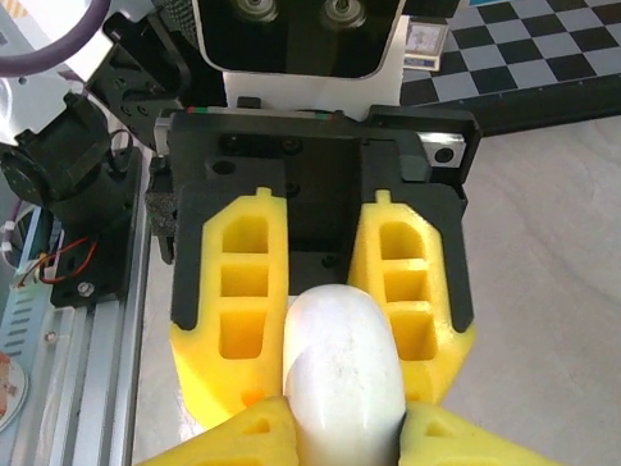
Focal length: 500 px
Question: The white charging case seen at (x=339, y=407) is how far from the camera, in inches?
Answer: 3.0

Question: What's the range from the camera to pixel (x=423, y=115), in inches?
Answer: 5.9

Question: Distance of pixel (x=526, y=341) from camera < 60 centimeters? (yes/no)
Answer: Yes.

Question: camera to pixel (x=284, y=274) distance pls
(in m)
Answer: 0.113

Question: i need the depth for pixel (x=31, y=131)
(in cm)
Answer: 40.1

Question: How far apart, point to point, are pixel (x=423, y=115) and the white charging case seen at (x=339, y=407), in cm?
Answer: 10.1

